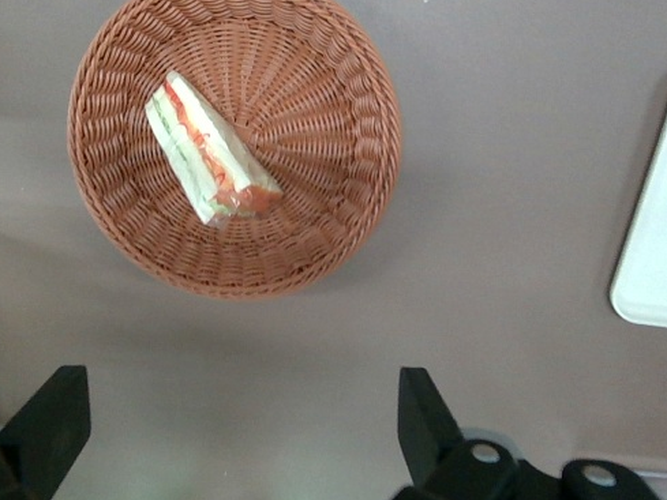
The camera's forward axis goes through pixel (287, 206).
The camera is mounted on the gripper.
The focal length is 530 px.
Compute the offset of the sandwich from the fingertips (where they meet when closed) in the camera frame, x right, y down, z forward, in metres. (-0.049, -0.094, 0.255)
